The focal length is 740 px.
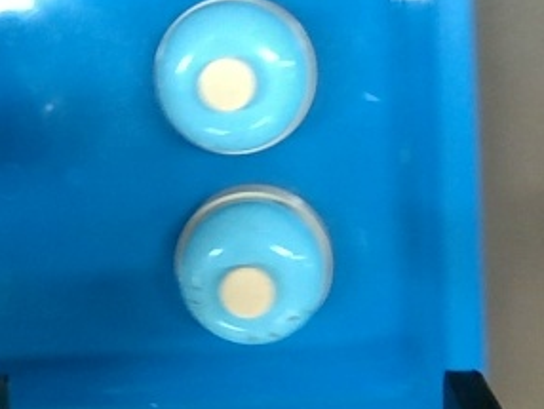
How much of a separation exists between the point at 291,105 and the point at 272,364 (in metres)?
0.124

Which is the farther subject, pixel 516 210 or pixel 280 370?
pixel 280 370

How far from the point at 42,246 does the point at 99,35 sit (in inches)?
3.83

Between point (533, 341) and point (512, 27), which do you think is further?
point (533, 341)

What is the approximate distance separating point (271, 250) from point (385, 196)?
0.194ft

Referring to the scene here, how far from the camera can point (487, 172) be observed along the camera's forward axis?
312 millimetres

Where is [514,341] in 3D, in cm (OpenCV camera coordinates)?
(10.6, 5.9, 33.1)

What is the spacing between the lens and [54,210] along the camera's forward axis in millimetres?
325

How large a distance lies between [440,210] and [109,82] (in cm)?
14.6

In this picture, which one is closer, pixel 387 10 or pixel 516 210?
pixel 387 10

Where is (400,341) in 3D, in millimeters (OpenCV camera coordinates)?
(56, 59, 329)

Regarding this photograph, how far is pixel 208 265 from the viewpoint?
0.949 feet

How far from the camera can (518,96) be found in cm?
30.2

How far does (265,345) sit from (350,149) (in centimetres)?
9.6

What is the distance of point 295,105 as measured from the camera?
0.919 feet

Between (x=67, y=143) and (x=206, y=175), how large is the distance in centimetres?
6.2

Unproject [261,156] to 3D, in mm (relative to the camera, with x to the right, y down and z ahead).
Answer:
(-4, -21, 314)

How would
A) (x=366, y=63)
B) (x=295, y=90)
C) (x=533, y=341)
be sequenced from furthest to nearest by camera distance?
(x=533, y=341), (x=366, y=63), (x=295, y=90)

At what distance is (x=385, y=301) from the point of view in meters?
0.327

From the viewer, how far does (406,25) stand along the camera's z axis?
289 millimetres

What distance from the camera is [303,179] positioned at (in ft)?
1.034

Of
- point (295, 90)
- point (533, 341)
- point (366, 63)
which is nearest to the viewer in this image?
point (295, 90)

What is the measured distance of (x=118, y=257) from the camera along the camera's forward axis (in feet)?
1.081
